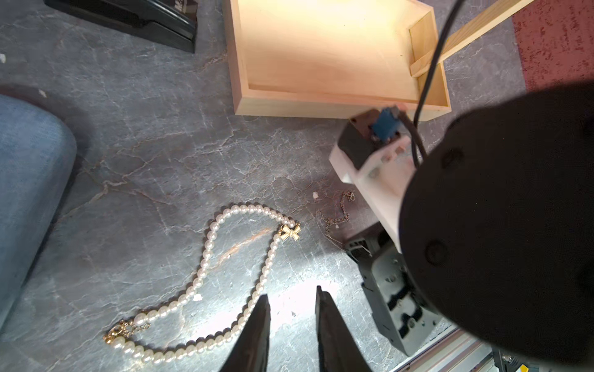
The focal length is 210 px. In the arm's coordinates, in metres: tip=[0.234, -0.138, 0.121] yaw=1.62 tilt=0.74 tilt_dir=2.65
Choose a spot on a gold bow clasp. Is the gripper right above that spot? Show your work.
Gold bow clasp: pixel (287, 233)
Going straight down, the gripper lands at: (244, 260)
Offset right in the image: about 0.041 m
Offset up in the image: about 0.022 m
Image right, in the arm's axes = (cos(yaw), sin(yaw)) = (cos(1.62), sin(1.62)) = (-0.049, 0.999)
Image up, in the arm's axes = (-sin(yaw), cos(yaw)) = (-0.999, -0.049)
Move = offset right * image right + offset up * image up = 0.041 * (-0.049, 0.999) + 0.022 * (-0.999, -0.049) = (-0.024, 0.040) m
New position = tip + move = (0.234, -0.138) + (-0.024, 0.040) = (0.210, -0.098) m
Length of the move = sqrt((-0.024)^2 + 0.040^2) = 0.047 m
Lined up (within 0.02 m)? 0.047 >= 0.02, so no
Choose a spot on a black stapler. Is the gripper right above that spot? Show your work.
Black stapler: pixel (161, 21)
Going straight down, the gripper lands at: (244, 260)
Offset right in the image: about -0.076 m
Offset up in the image: about 0.181 m
Image right, in the arm's axes = (cos(yaw), sin(yaw)) = (cos(1.62), sin(1.62)) = (-0.049, 0.999)
Image up, in the arm's axes = (-sin(yaw), cos(yaw)) = (-0.999, -0.049)
Move = offset right * image right + offset up * image up = -0.076 * (-0.049, 0.999) + 0.181 * (-0.999, -0.049) = (-0.177, -0.085) m
New position = tip + move = (0.234, -0.138) + (-0.177, -0.085) = (0.057, -0.223) m
Length of the move = sqrt((-0.177)^2 + (-0.085)^2) = 0.196 m
Lined up (within 0.02 m)? 0.196 >= 0.02, so no
